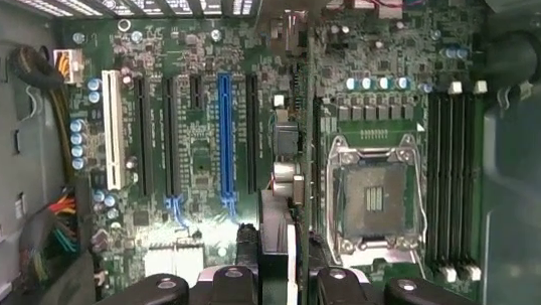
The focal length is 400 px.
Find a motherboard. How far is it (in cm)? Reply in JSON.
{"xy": [187, 108], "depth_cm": 29.8}
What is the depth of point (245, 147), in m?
0.302
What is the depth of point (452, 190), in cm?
31.6
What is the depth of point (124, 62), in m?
0.293
